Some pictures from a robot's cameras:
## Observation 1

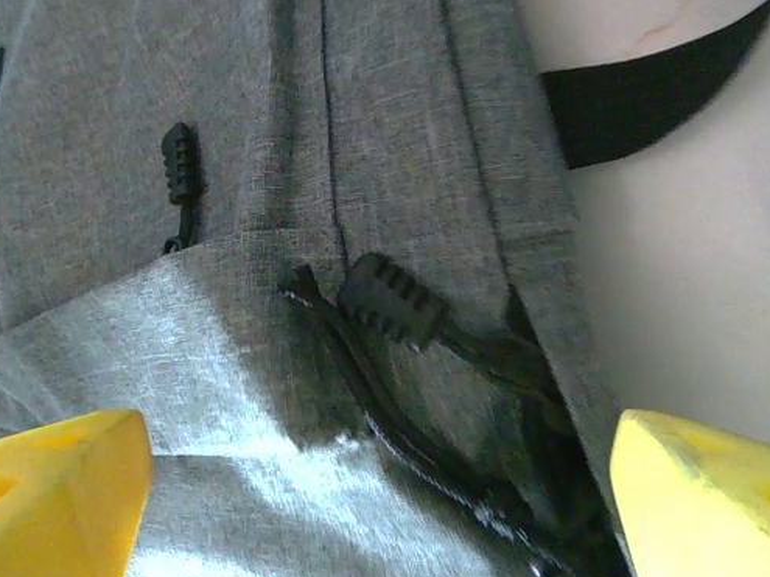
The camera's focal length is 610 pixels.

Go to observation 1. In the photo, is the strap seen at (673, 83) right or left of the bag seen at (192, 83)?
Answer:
right
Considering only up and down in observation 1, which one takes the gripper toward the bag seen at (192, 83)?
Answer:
up
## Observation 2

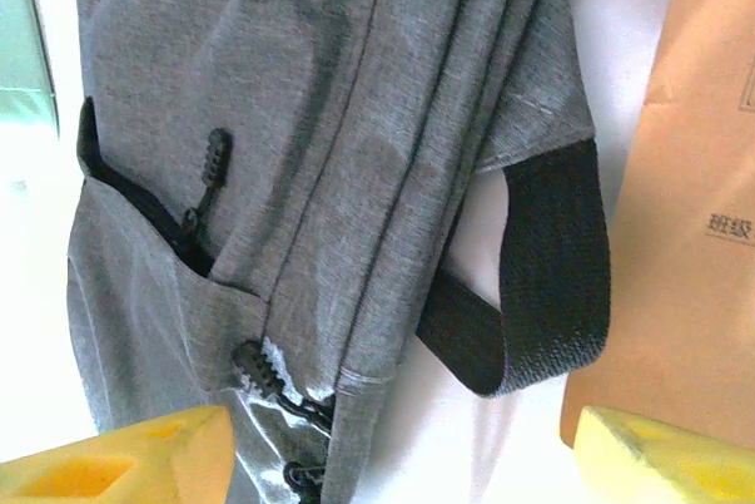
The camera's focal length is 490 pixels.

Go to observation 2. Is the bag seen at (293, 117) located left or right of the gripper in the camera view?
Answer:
left
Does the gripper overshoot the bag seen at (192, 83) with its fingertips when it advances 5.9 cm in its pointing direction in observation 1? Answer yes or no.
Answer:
no
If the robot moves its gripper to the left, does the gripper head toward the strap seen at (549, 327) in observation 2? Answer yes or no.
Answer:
no
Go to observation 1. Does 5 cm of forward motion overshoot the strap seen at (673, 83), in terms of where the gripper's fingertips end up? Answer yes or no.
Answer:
no
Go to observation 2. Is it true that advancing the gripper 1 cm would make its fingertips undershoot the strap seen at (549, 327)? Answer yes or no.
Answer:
yes
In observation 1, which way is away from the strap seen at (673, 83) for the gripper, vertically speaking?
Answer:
down
